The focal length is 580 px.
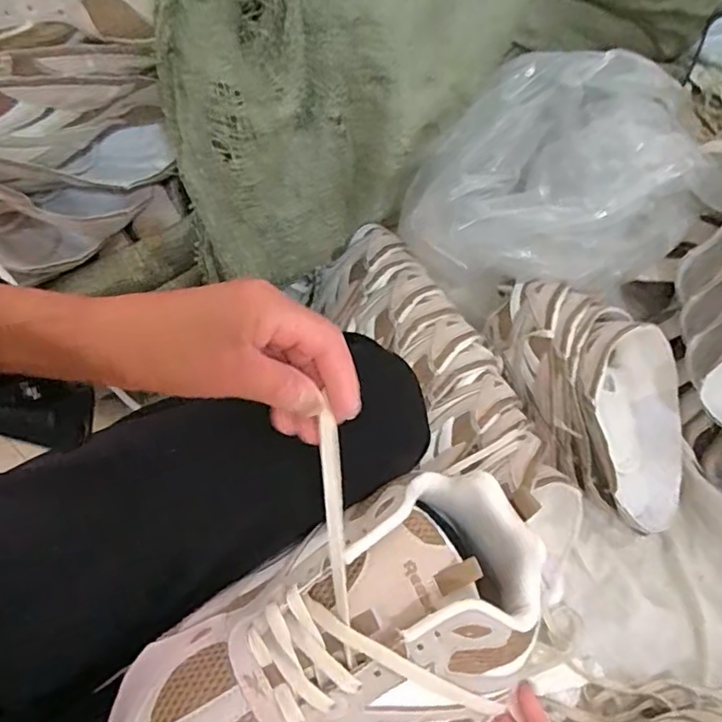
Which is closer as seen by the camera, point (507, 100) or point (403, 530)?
point (403, 530)

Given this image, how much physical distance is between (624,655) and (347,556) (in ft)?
1.66

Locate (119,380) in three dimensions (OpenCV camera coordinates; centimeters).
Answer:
(-10.5, 0.8, 24.6)

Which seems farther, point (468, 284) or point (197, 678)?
point (468, 284)

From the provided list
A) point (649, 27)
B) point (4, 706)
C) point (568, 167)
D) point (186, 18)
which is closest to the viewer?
point (4, 706)

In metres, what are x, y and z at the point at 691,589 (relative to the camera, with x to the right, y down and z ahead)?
(0.381, 0.265, 0.684)

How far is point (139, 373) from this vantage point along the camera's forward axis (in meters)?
0.24

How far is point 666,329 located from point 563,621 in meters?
0.38

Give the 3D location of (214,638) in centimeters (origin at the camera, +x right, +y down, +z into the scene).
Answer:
(-7.7, 14.6, 29.8)

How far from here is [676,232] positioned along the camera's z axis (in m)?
0.72

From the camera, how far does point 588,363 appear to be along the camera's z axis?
647mm

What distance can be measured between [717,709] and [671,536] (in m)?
0.18

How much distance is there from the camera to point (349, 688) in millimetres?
280

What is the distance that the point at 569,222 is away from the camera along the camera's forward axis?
2.015 ft

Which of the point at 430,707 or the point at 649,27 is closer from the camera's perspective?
the point at 430,707

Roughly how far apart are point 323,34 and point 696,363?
540 millimetres

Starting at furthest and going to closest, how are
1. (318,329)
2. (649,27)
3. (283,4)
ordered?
(649,27), (283,4), (318,329)

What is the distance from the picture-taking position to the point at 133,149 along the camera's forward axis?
516 mm

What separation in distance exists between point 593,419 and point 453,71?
38.7 cm

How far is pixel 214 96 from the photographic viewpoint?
0.41 meters

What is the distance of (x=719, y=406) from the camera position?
0.66m

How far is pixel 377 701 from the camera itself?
28.4 cm

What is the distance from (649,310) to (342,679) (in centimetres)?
65.8
